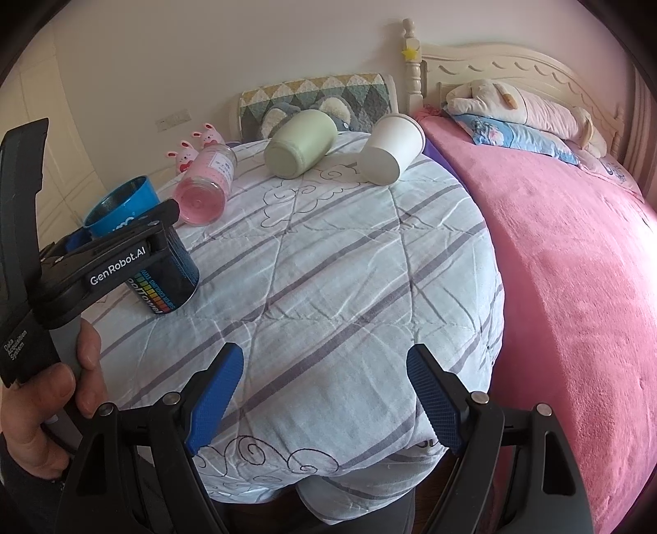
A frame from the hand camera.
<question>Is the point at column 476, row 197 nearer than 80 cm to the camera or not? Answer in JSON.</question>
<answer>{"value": true}</answer>
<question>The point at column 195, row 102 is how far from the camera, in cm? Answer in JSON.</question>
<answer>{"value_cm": 101.1}</answer>
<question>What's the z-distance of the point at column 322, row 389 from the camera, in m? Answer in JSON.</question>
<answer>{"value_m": 0.139}</answer>
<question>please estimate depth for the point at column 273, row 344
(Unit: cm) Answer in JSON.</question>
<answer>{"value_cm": 16.2}</answer>
